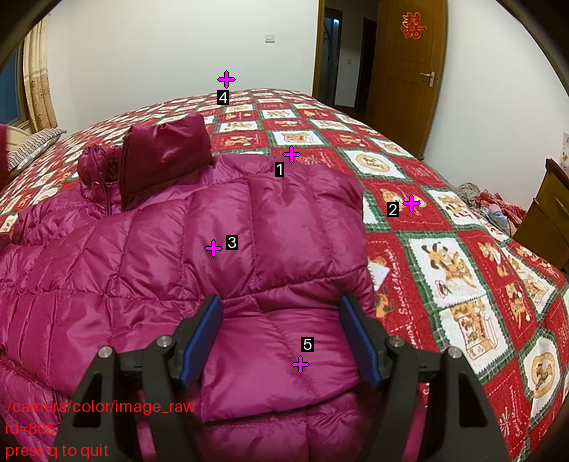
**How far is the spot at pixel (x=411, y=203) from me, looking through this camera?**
Maybe 20 cm.

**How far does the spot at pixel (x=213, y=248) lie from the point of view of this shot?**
12 cm.

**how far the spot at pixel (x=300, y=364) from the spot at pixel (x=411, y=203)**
The distance is about 21 cm.

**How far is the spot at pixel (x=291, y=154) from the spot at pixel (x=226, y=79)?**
Estimated: 178 cm.

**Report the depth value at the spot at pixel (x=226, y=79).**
I'd estimate 143 cm.

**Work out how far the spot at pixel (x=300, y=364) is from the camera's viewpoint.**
Estimated at 9 cm.

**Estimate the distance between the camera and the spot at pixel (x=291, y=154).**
27 cm from the camera.

